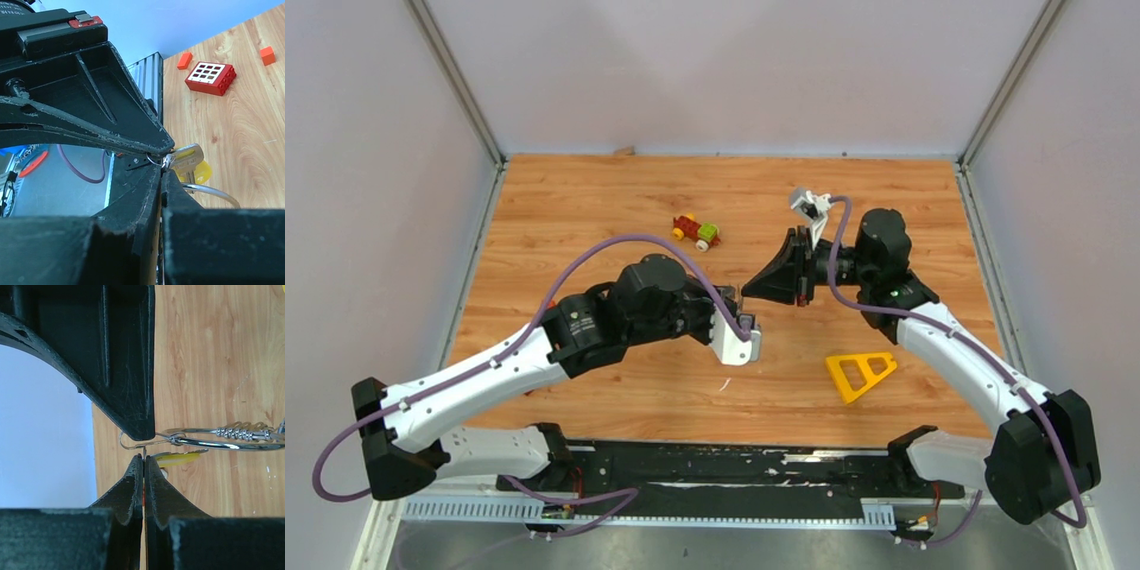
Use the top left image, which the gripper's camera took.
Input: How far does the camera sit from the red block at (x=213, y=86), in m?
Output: 0.524
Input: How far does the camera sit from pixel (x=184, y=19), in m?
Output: 0.691
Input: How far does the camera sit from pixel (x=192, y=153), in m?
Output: 0.157
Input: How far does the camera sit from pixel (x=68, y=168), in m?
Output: 0.706
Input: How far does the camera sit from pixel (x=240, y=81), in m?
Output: 0.529
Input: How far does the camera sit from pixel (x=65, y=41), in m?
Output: 0.153
